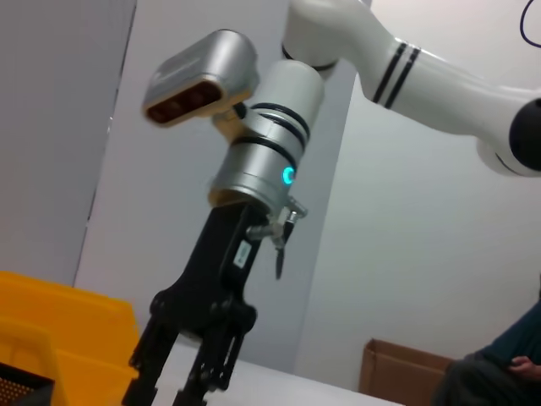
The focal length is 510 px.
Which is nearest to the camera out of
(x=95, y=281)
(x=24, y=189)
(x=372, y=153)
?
(x=24, y=189)

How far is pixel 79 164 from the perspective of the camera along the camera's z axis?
0.814m

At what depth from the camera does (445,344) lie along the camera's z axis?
9.974 ft

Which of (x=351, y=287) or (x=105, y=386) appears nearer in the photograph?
(x=105, y=386)

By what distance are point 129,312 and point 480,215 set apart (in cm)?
287.2

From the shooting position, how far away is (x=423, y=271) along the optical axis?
3022 millimetres

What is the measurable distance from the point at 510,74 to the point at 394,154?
823 mm

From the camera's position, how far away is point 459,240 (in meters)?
3.019

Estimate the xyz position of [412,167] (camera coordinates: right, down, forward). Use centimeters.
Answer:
(85.4, -22.2, 298.2)

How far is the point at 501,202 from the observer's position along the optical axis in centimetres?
301.7

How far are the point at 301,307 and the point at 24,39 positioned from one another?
0.589 m

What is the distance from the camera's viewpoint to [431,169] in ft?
9.807

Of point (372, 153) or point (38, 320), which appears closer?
point (38, 320)

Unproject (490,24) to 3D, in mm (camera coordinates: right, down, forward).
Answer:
(977, -782, 2250)

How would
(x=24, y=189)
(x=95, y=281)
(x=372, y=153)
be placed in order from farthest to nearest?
(x=372, y=153)
(x=95, y=281)
(x=24, y=189)

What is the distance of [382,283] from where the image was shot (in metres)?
3.017

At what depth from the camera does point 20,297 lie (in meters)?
0.509

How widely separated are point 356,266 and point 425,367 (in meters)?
0.751

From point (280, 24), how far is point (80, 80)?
353mm

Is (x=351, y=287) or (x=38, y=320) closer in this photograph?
(x=38, y=320)

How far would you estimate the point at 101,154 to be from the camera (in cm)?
87.5

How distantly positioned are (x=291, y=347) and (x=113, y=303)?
1.551ft

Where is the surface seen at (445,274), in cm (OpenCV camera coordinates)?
(105.7, 40.4, 302.9)
